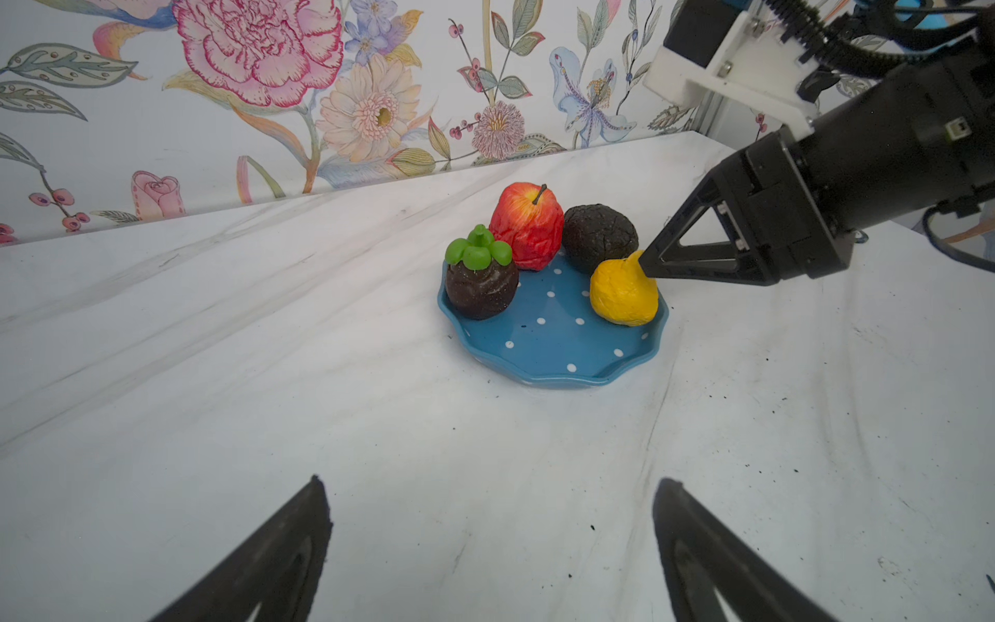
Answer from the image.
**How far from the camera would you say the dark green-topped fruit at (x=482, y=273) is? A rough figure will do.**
10 in

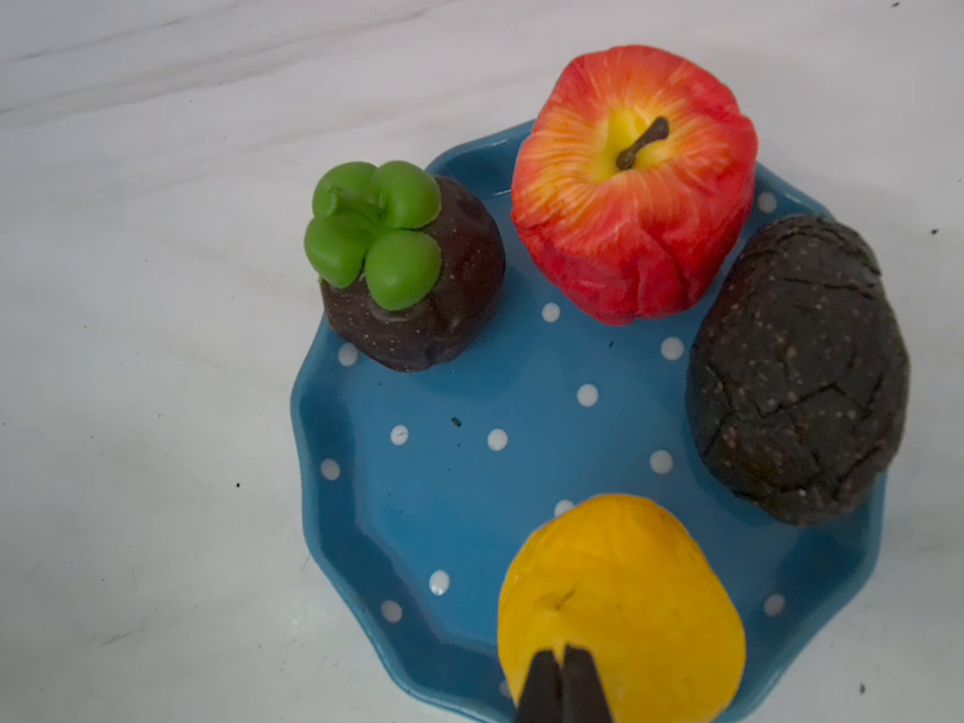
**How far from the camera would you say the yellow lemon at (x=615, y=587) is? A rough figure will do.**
4 in

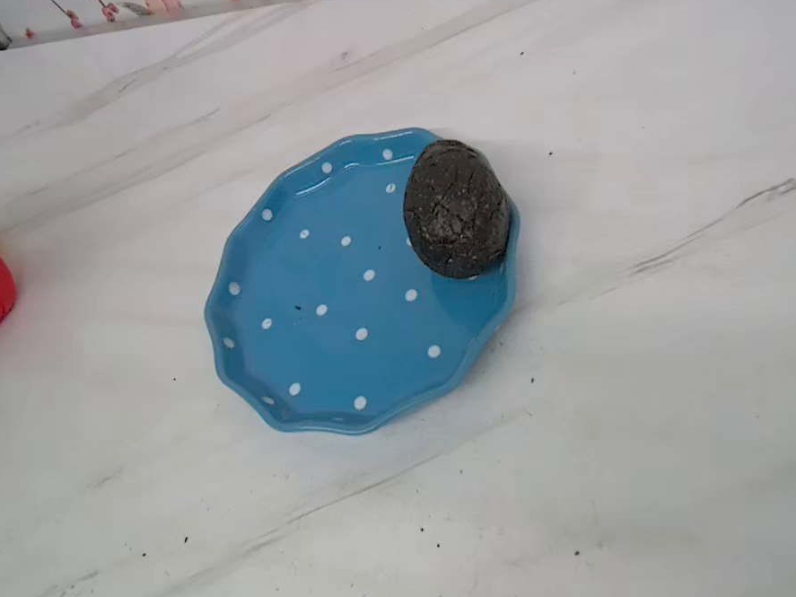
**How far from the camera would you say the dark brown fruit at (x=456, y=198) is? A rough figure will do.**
12 in

